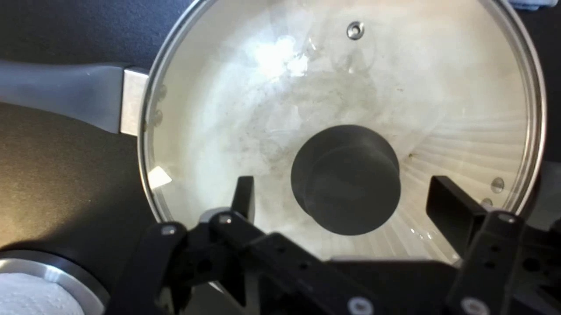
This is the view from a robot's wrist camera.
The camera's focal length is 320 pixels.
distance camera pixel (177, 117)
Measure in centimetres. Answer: 23.9 cm
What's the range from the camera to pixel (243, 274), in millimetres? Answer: 98 mm
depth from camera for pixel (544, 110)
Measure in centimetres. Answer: 20.1 cm
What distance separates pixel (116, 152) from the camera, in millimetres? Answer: 306 mm
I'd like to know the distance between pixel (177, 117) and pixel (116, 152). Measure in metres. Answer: 0.107 m
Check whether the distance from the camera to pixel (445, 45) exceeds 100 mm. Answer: yes
